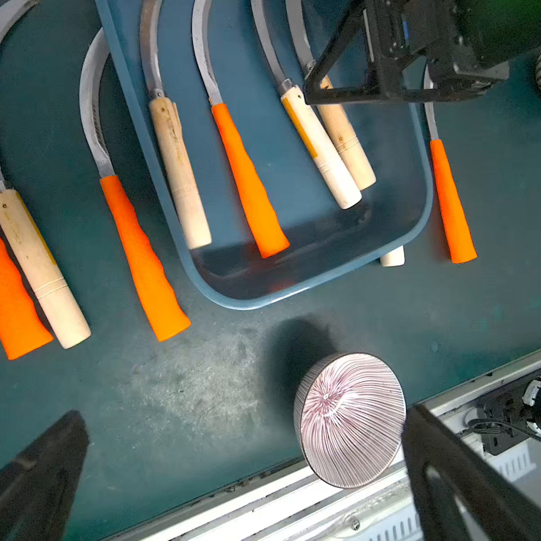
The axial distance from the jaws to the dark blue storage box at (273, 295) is 13.8 centimetres.
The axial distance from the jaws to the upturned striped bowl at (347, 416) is 15.5 centimetres.
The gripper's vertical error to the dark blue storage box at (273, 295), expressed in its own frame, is 3.8 centimetres down.
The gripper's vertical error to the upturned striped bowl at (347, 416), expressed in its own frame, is 19.1 centimetres down.
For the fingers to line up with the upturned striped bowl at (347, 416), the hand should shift 12.0 centimetres to the right.
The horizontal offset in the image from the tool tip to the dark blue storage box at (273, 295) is 3.0 centimetres to the right.
